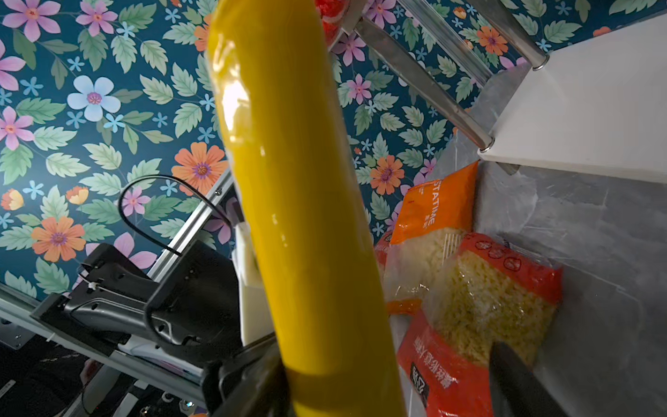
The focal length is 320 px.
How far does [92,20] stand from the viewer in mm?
709

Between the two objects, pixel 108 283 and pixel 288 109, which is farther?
pixel 108 283

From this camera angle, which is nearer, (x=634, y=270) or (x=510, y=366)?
(x=510, y=366)

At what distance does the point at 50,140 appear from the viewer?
2.403ft

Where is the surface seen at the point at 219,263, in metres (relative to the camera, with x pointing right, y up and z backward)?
(-0.088, -0.039, -0.278)

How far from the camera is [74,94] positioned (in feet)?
2.38

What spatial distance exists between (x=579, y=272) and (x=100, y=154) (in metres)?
0.88

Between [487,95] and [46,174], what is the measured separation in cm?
97.4

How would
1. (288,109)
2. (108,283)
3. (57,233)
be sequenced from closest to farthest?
(288,109) → (108,283) → (57,233)

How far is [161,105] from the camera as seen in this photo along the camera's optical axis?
2.451 feet

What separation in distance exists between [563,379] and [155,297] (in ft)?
1.15

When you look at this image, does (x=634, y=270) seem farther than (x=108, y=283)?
No

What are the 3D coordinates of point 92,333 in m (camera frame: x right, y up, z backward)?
(-0.261, -0.126, -0.417)

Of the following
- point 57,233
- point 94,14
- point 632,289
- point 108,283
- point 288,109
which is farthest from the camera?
point 57,233

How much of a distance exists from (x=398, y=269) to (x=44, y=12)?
83.6 cm

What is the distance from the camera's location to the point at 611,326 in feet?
0.83

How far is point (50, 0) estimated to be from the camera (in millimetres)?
696

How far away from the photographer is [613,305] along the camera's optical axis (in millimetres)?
259

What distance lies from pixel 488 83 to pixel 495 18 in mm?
369

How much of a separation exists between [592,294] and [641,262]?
0.05 meters

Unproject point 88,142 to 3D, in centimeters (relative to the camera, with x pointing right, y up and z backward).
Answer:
(-49.6, 13.4, -74.1)

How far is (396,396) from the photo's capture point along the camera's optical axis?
0.283 feet

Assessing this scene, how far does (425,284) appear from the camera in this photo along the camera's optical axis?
485 mm
